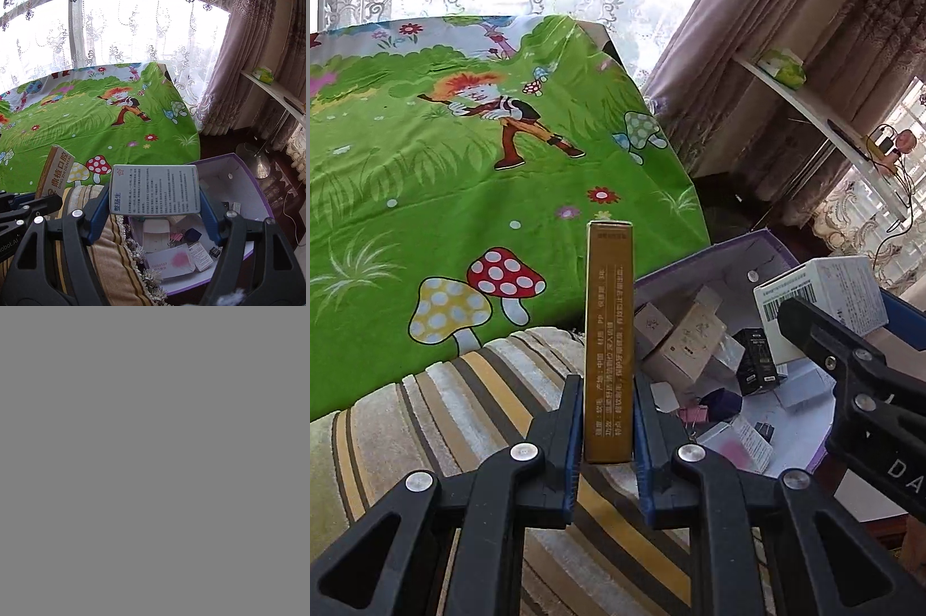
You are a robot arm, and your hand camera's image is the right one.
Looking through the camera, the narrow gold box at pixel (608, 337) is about 10.7 cm away.
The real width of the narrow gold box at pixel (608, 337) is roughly 1.5 cm.
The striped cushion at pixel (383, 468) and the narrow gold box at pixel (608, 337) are 11.5 cm apart.
